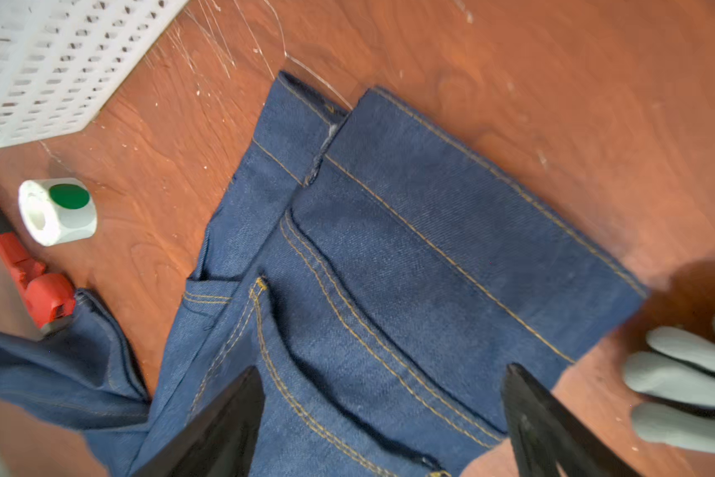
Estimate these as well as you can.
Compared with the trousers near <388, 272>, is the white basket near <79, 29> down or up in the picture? up
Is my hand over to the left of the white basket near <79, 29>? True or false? False.
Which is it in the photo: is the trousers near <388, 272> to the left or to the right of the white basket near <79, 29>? right
